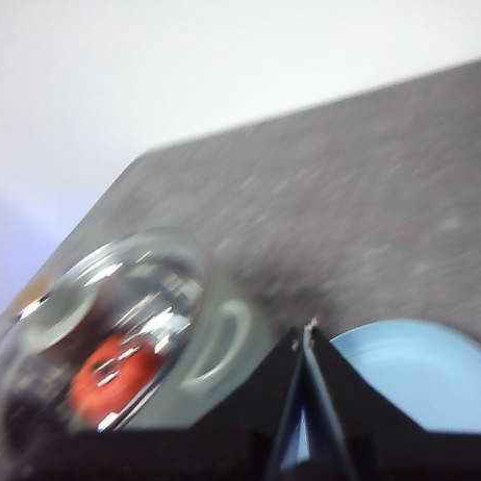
If the gripper must move away from the orange pumpkin, should it shift left or right in this view? -> right
To open up the sideways distance to the orange pumpkin, should the arm shift right or left as seen by the wrist camera? -> right
